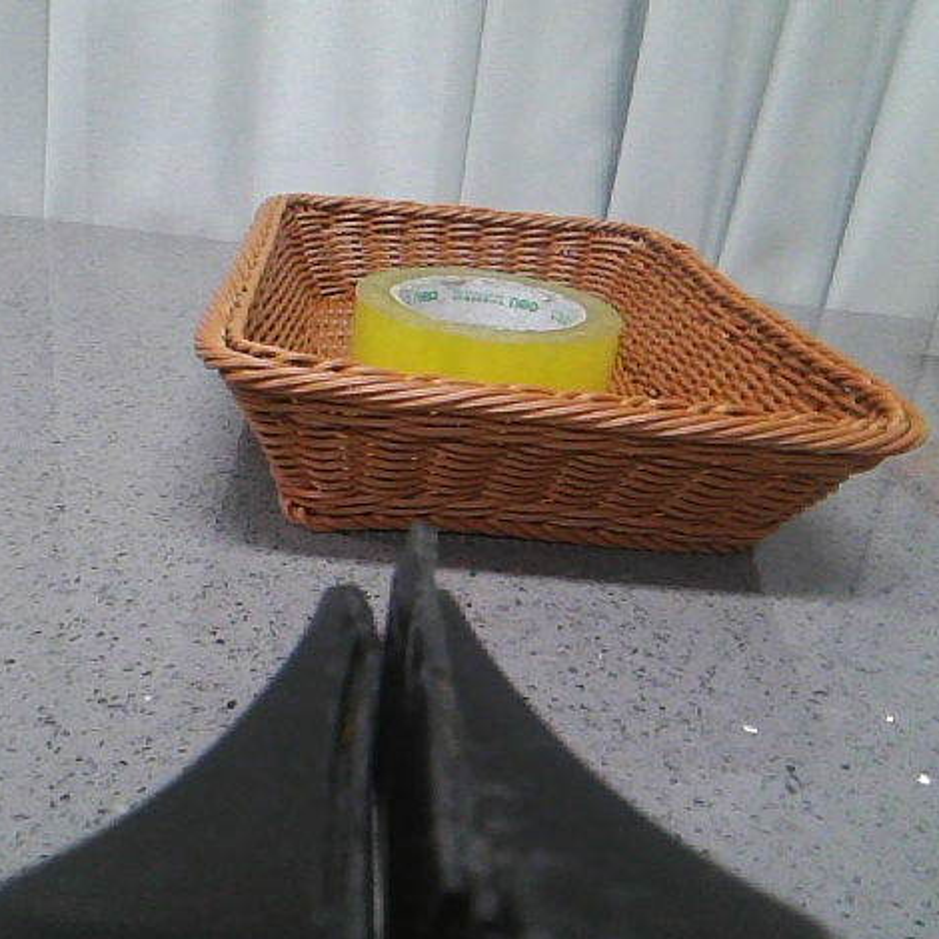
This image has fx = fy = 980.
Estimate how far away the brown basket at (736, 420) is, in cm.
32.0
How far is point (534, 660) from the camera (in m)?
0.283
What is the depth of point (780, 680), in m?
0.289
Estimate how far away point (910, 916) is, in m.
0.212
